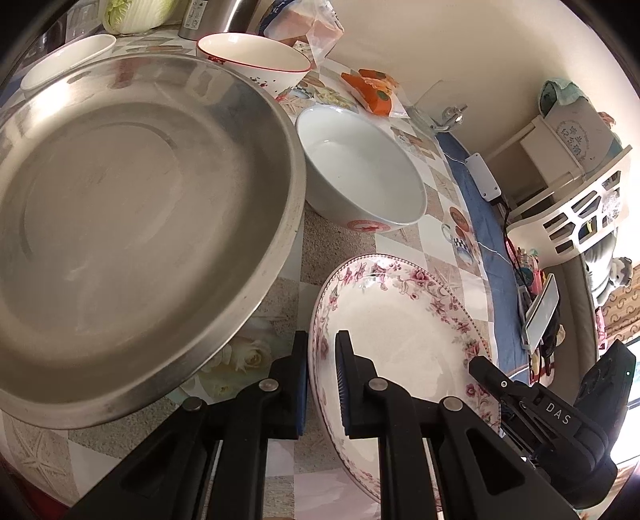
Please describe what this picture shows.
The picture shows a table with a patterned cloth holding a large metal basin, several bowls and a floral-rimmed plate, with black gripper jaws in the foreground and a white chair in the background.
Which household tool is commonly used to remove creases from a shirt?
A clothes iron
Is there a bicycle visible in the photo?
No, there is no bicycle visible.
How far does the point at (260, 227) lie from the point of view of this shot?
4.1 inches
